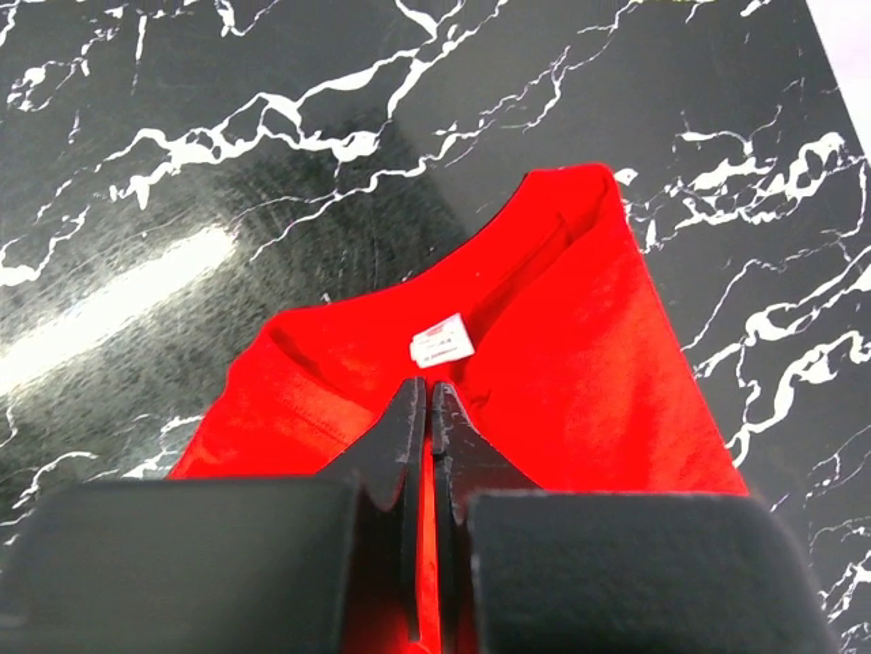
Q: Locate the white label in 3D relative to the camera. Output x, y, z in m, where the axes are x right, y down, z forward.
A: (0.002, 0.005, 0.240)
